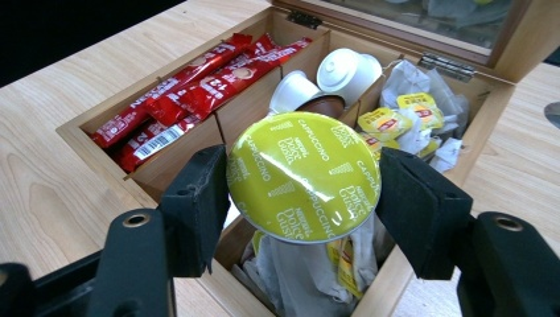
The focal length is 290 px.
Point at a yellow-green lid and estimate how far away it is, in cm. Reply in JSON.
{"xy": [304, 177], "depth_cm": 8.5}
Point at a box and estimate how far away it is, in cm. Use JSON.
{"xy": [354, 29], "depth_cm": 24.1}
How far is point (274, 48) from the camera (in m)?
0.290
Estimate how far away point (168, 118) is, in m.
0.192
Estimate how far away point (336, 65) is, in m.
0.222
